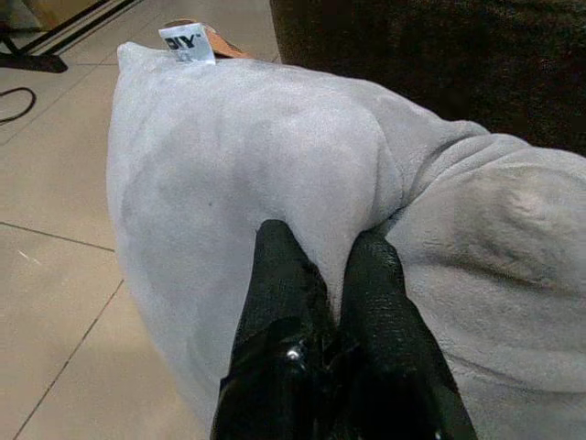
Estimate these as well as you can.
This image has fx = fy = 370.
depth reading for point (183,180) (cm)	11.9
depth of point (45,75) (cm)	99.0
point (543,310) z-depth (cm)	6.7
range point (552,210) to point (183,180) (cm)	9.8
